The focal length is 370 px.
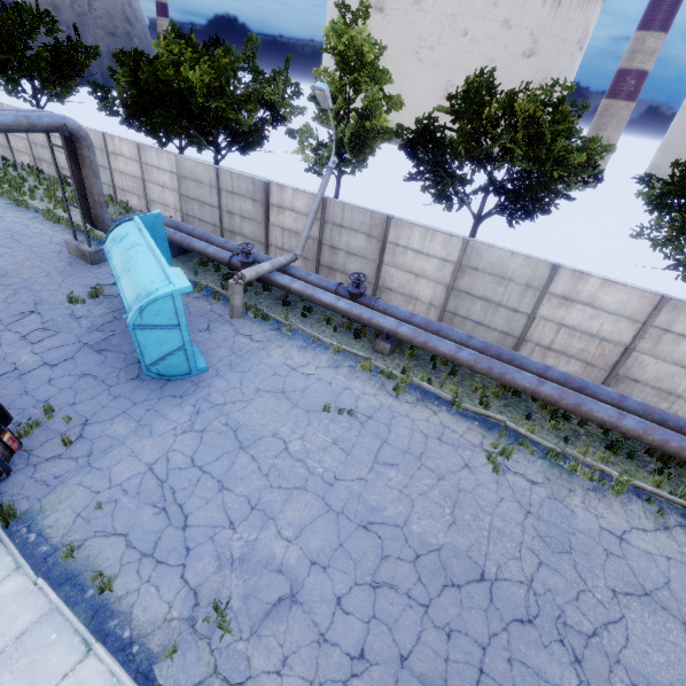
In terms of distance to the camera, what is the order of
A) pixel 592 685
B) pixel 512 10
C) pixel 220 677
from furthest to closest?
pixel 512 10 > pixel 592 685 > pixel 220 677

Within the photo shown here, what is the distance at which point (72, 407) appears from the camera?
29.6 ft

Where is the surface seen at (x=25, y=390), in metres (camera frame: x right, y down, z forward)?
(-8.05, 1.20, 9.25)

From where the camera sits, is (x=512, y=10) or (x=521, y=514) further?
(x=512, y=10)

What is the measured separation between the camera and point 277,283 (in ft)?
45.2

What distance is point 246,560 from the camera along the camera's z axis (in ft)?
22.1

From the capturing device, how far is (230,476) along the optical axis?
811 centimetres

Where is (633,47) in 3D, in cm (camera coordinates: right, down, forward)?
(3864, -3932, 4850)

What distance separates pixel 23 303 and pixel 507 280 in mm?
16290

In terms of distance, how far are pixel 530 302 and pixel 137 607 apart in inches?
507

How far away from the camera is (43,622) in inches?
223

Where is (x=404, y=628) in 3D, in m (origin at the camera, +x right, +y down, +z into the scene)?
(1.03, 4.80, 6.29)

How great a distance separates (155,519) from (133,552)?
635 millimetres

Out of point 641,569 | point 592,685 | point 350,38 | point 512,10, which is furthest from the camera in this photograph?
point 512,10

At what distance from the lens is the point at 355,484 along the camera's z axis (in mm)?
8395

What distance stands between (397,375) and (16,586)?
938 centimetres

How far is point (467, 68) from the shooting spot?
6304cm

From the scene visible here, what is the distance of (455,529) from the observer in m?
7.86

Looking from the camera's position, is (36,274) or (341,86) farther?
(341,86)

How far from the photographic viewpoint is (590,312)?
11628 millimetres

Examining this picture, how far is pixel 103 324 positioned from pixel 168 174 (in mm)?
10458

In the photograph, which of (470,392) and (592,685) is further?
(470,392)

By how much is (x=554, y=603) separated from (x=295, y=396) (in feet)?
23.5
